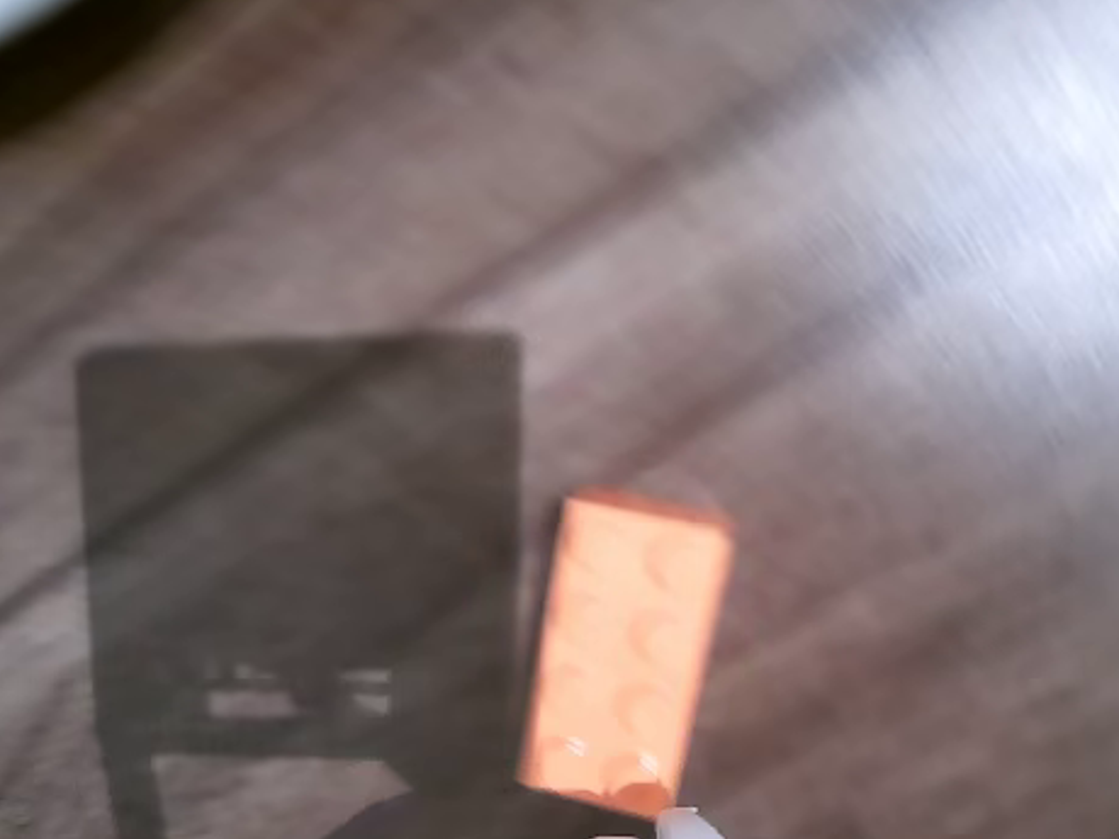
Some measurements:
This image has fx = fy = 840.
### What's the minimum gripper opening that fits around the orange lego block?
1.7 cm.

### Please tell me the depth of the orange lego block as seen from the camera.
8.5 cm.

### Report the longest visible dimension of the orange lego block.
3.2 cm.

